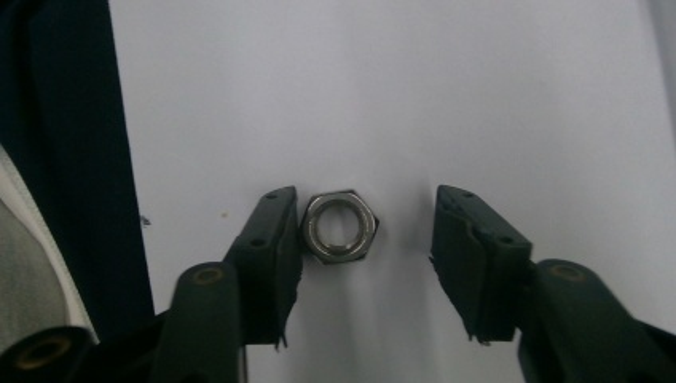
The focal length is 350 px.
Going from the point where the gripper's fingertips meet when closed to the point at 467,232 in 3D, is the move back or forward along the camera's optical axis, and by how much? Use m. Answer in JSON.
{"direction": "back", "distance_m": 0.040}

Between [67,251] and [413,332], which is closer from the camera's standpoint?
[413,332]

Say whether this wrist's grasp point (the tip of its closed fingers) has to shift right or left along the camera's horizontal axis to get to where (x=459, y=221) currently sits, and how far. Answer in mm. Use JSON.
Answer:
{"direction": "right", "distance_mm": 18}

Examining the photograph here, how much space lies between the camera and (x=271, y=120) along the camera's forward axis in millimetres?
110

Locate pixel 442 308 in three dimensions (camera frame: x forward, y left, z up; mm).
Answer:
(109, -33, -37)

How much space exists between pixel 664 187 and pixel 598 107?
0.032 metres

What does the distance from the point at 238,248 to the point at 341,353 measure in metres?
0.061

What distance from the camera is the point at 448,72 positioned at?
0.360ft

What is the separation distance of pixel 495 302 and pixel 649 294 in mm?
80

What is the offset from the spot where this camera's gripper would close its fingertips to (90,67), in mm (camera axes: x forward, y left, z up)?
(27, 109, 57)

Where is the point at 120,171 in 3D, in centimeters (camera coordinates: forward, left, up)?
(14.4, 9.0, 0.8)

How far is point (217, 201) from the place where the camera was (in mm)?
110

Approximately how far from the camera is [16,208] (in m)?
0.148

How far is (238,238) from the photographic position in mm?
71

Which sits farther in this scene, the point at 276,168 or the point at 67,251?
the point at 67,251

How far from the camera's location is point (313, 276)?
10.9cm

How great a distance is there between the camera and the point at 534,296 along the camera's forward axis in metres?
0.061

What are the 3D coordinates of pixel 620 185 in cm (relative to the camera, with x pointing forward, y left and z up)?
(10.9, -9.0, 0.2)

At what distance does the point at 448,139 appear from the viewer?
109mm

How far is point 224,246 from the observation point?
0.110m

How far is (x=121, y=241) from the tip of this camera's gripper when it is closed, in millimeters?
107

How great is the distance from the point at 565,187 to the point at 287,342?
0.330ft

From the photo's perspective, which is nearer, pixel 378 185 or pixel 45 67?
pixel 378 185

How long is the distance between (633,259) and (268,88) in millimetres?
128

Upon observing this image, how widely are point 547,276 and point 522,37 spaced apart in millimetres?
83
